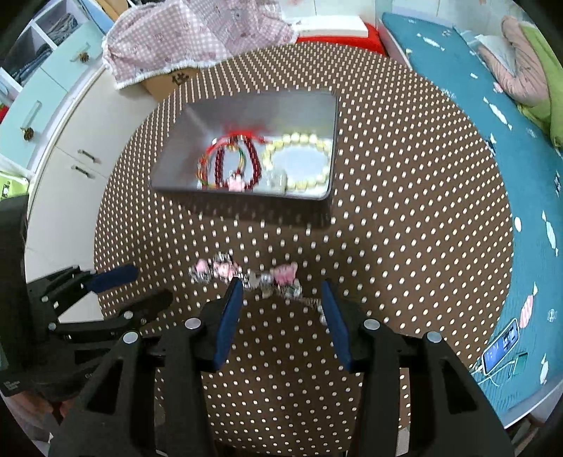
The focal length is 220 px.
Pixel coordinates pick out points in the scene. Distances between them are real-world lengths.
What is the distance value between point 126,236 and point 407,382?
34.3cm

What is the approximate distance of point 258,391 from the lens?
0.498ft

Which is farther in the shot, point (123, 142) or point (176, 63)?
point (123, 142)

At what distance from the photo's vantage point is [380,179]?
0.18 m

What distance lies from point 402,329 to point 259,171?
0.624 ft

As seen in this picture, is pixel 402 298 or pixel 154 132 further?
pixel 154 132

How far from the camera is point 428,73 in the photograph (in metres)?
0.51

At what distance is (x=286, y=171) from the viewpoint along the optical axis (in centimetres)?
19.8

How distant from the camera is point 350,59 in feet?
0.76

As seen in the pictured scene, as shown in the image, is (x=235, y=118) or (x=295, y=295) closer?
(x=295, y=295)

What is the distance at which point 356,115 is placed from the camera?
0.20 metres

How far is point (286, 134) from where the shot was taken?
20.4 centimetres

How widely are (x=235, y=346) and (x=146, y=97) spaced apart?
1.17 meters

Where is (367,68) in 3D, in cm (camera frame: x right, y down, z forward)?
(11.9, -22.2, 22.1)

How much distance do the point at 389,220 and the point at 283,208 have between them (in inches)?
3.67

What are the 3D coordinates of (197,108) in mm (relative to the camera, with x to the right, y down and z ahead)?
(-80, -117, 175)

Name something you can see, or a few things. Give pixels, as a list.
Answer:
- teal sheet (513, 161)

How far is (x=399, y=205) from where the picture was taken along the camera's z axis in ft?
0.56
